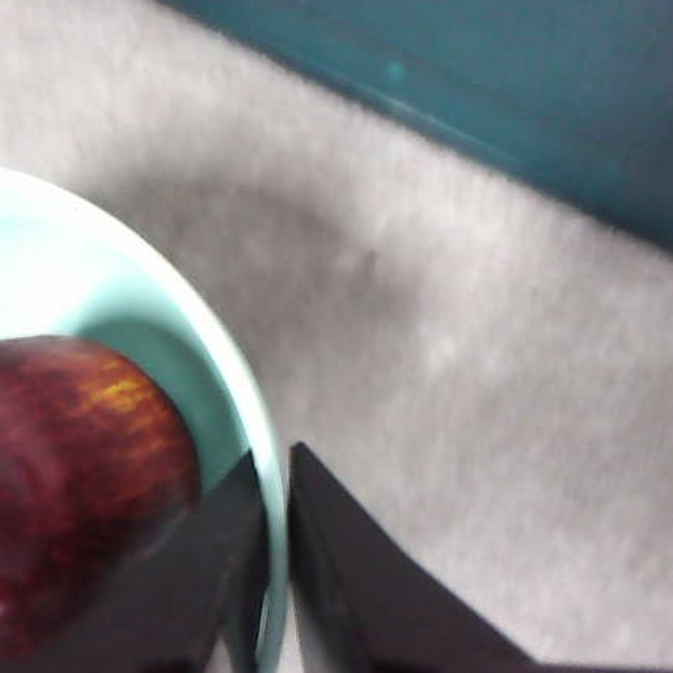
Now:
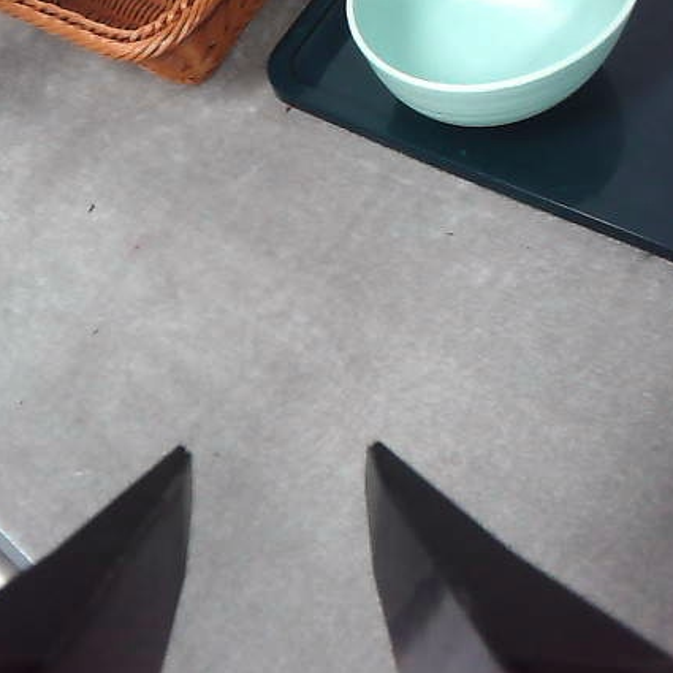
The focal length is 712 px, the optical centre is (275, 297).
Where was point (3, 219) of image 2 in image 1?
out of view
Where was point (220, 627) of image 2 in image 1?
out of view
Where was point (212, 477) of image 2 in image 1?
out of view
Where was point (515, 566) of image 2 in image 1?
on the gripper
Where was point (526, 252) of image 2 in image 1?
[529, 306]
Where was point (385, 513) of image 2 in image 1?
on the gripper
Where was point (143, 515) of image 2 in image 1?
on the gripper
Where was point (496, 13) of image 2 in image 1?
out of view
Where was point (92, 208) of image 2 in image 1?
out of view
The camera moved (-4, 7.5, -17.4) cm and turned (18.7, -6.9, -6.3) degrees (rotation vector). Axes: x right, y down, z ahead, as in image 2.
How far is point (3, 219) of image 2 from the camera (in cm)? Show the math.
In image 1: out of view, so can't triangulate
Depth ~ 41.6 cm
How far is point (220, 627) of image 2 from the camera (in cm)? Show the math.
In image 1: out of view, so can't triangulate
Depth ~ 28.2 cm
